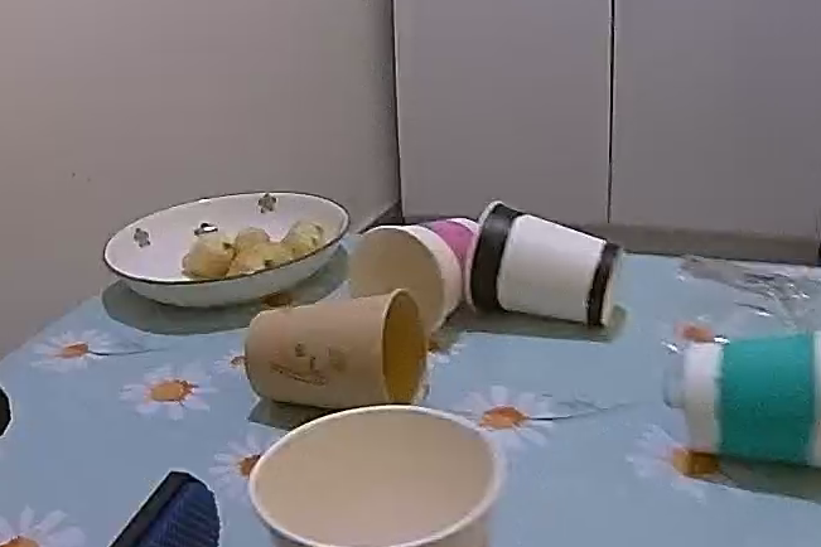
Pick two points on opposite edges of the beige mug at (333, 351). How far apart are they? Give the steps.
Physical size: about 10.2 cm
Edge pixels: (246, 358), (426, 344)
Size in the image = sqrt((426 - 246)^2 + (358 - 344)^2) = 181 px
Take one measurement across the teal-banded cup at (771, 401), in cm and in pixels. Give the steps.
Physical size: about 6.1 cm
Edge pixels: (764, 460), (779, 335)
Size in the image = sqrt((779 - 764)^2 + (460 - 335)^2) = 126 px
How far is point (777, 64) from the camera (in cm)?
159.8
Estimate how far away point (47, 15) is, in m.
0.762
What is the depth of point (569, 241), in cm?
50.7
